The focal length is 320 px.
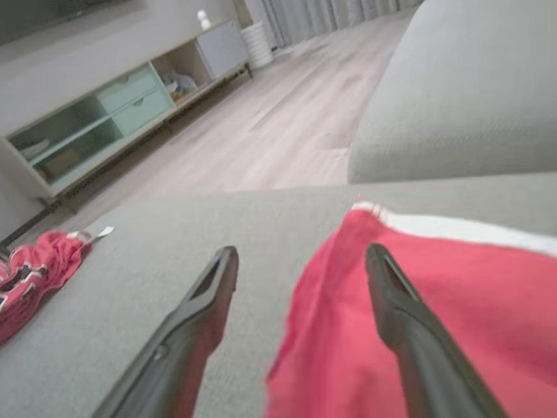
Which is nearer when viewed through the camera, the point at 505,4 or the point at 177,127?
the point at 505,4

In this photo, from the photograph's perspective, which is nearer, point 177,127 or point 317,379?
point 317,379

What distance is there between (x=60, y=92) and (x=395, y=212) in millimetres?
2460

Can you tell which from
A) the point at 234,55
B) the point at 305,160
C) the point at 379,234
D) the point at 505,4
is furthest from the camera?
the point at 234,55

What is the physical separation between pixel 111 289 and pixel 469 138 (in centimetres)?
45.3

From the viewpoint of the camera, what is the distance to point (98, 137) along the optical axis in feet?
7.175

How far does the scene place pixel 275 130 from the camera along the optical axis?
1.695 metres

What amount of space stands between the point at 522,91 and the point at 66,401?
0.565m

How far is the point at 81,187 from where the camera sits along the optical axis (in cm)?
223.5

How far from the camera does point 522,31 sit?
505mm

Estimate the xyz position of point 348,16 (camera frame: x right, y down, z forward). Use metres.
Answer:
(0.696, -1.910, 3.263)

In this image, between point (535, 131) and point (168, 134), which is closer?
point (535, 131)

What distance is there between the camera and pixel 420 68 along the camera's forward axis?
1.847 ft

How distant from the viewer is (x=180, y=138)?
2.278 m

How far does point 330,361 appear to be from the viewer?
0.439ft

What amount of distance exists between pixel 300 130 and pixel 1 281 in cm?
134.7

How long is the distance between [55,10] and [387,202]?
2492 millimetres

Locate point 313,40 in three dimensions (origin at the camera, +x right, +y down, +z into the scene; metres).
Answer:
(0.364, -1.719, 3.381)

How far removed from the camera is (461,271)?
0.134m

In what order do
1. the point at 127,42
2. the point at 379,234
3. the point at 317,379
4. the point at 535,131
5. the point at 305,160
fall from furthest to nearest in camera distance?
the point at 127,42 > the point at 305,160 > the point at 535,131 > the point at 379,234 > the point at 317,379

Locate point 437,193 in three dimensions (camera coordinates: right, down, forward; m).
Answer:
(0.136, -0.013, 0.270)

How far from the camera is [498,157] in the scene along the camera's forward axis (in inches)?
15.21

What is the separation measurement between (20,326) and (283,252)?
307 millimetres
